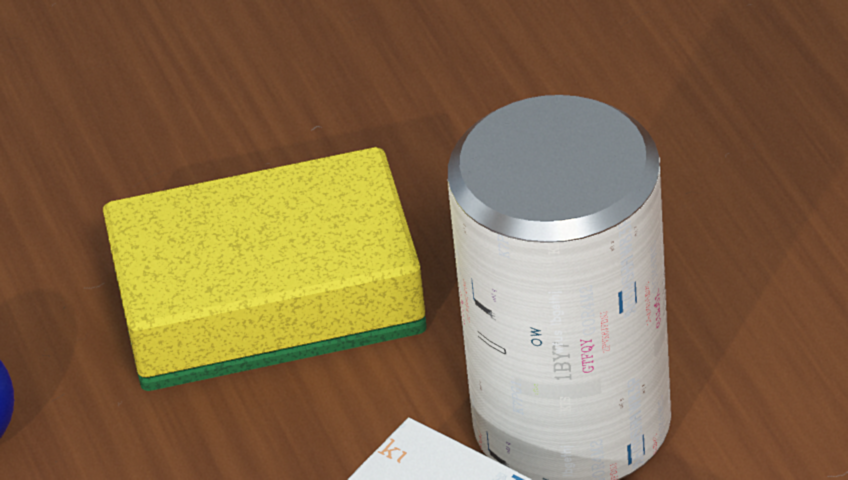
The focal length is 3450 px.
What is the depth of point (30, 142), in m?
1.278
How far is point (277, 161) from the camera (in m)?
1.259
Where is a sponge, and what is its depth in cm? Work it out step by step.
Pixel: (265, 268)
Endpoints: (121, 298), (410, 237)
Apparent size = √((410 - 121)² + (298 - 237)²) = 295 px
Real size ≈ 10.1 cm
Depth = focal length · real size / apparent size = 3450 · 10.1 / 295 = 118.1 cm
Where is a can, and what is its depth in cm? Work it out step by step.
Pixel: (562, 287)
Endpoints: (459, 293), (664, 283)
Apparent size = √((664 - 459)² + (293 - 283)²) = 205 px
Real size ≈ 6.5 cm
Depth = focal length · real size / apparent size = 3450 · 6.5 / 205 = 109.4 cm
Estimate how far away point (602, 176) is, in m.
1.061
